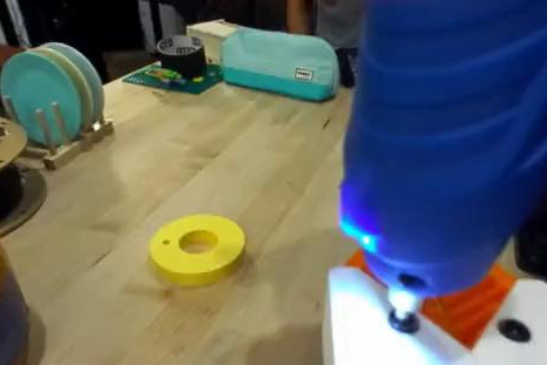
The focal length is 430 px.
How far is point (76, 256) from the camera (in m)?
0.411
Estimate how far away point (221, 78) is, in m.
0.836
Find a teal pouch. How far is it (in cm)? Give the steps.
Position in the image: (279, 62)
Edge pixels: (221, 56), (338, 71)
Span in the image = √((338 - 221)² + (71 - 56)²) = 118 px
True span ≈ 22.2 cm
Distance from the camera = focal length × true span / span in the image = 430 × 22.2 / 118 = 80.9 cm
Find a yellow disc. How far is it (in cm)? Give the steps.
Position in the image: (198, 242)
Edge pixels: (149, 249), (243, 249)
Span in the image = 243 - 149 = 94 px
True span ≈ 8.7 cm
Distance from the camera = focal length × true span / span in the image = 430 × 8.7 / 94 = 39.8 cm
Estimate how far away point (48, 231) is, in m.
0.440
